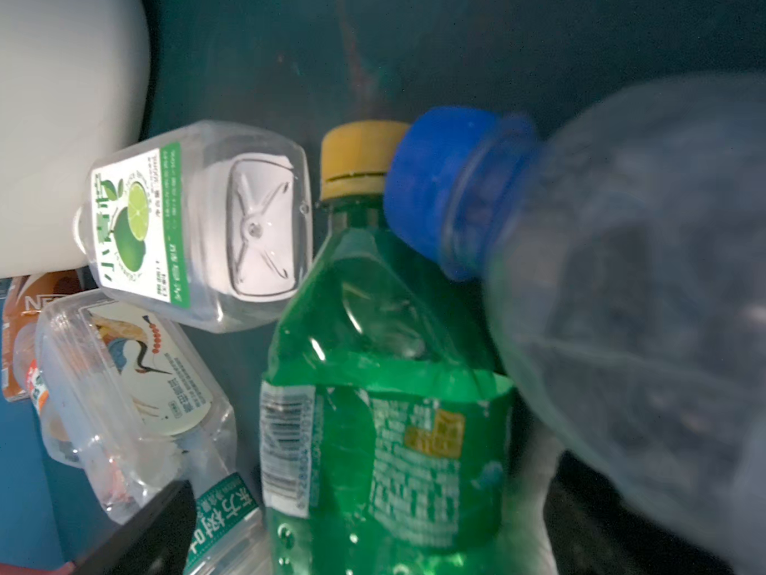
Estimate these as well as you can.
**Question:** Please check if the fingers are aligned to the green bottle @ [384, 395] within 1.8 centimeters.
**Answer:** no

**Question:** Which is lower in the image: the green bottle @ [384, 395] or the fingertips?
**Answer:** the fingertips

